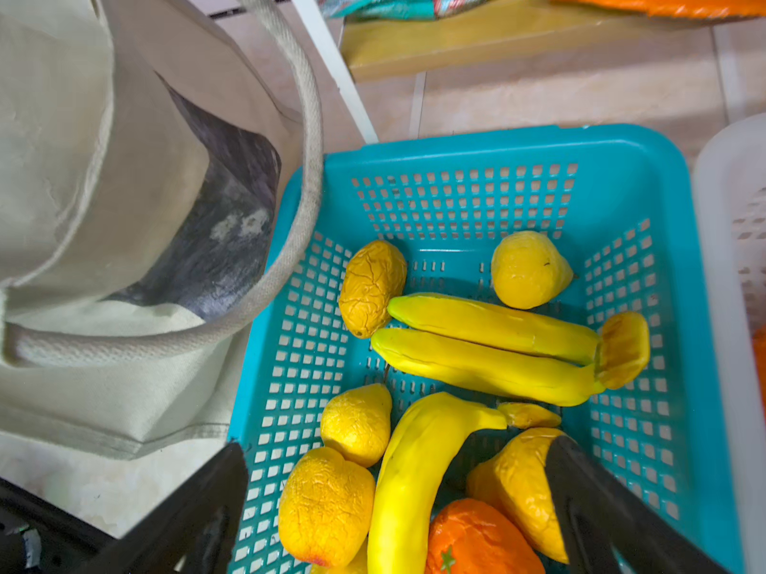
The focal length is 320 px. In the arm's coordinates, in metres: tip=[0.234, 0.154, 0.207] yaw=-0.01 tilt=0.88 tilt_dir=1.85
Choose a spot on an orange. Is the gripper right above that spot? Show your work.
Orange: pixel (478, 543)
Spot straight below the gripper: (453, 429)
Error right in the picture ≈ 0.011 m
Error up in the picture ≈ -0.051 m
Picture right, in the arm's axes = (cos(yaw), sin(yaw)) = (cos(-0.01), sin(-0.01)) = (1.000, -0.010)
Picture up, in the arm's axes = (-sin(yaw), cos(yaw)) = (0.010, 1.000)
Move = error right × picture right + error up × picture up = 0.011 × (1.000, -0.010) + (-0.051) × (0.010, 1.000) = (0.010, -0.051) m
New position = tip + move = (0.234, 0.154) + (0.010, -0.051) = (0.244, 0.103) m
Length of the move = √(0.010² + (-0.051)²) = 0.052 m
Lined up (within 0.02 m)? 0.052 ≥ 0.02, so no
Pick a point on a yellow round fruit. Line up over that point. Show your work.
Yellow round fruit: pixel (532, 273)
Spot straight below the gripper: (453, 429)
Error right in the picture ≈ 0.059 m
Error up in the picture ≈ 0.096 m
Picture right, in the arm's axes = (cos(yaw), sin(yaw)) = (cos(-0.01), sin(-0.01)) = (1.000, -0.010)
Picture up, in the arm's axes = (-sin(yaw), cos(yaw)) = (0.010, 1.000)
Move = error right × picture right + error up × picture up = 0.059 × (1.000, -0.010) + 0.096 × (0.010, 1.000) = (0.060, 0.095) m
New position = tip + move = (0.234, 0.154) + (0.060, 0.095) = (0.294, 0.249) m
Length of the move = √(0.060² + 0.095²) = 0.112 m
Lined up before moving (within 0.02 m)? 0.112 ≥ 0.02, so no
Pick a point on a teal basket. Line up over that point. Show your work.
Teal basket: pixel (592, 186)
Spot straight below the gripper: (453, 429)
Error right in the picture ≈ 0.103 m
Error up in the picture ≈ 0.141 m
Picture right, in the arm's axes = (cos(yaw), sin(yaw)) = (cos(-0.01), sin(-0.01)) = (1.000, -0.010)
Picture up, in the arm's axes = (-sin(yaw), cos(yaw)) = (0.010, 1.000)
Move = error right × picture right + error up × picture up = 0.103 × (1.000, -0.010) + 0.141 × (0.010, 1.000) = (0.104, 0.140) m
New position = tip + move = (0.234, 0.154) + (0.104, 0.140) = (0.338, 0.294) m
Length of the move = √(0.104² + 0.140²) = 0.174 m
Lined up before moving (within 0.02 m)? 0.174 ≥ 0.02, so no
